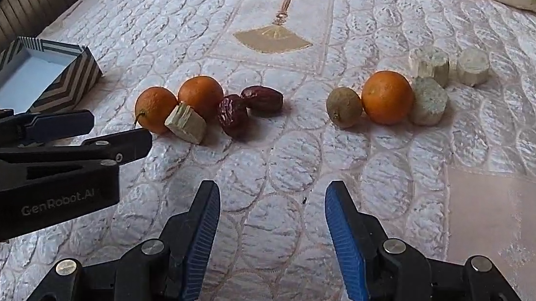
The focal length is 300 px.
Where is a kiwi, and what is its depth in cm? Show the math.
Pixel: (344, 105)
Endpoints: (330, 93), (357, 120)
Apparent size = √((357 - 330)² + (120 - 93)²) = 38 px
Real size ≈ 2.4 cm
Depth = focal length × real size / apparent size = 300 × 2.4 / 38 = 18.9 cm
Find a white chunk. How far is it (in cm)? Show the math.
Pixel: (182, 122)
Endpoints: (172, 112), (202, 138)
Apparent size = √((202 - 172)² + (138 - 112)²) = 40 px
Real size ≈ 2.6 cm
Depth = focal length × real size / apparent size = 300 × 2.6 / 40 = 19.5 cm
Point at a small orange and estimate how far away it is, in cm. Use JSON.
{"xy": [387, 96], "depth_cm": 17.0}
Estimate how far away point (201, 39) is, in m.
0.284
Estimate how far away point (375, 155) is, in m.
0.174
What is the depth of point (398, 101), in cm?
16.9
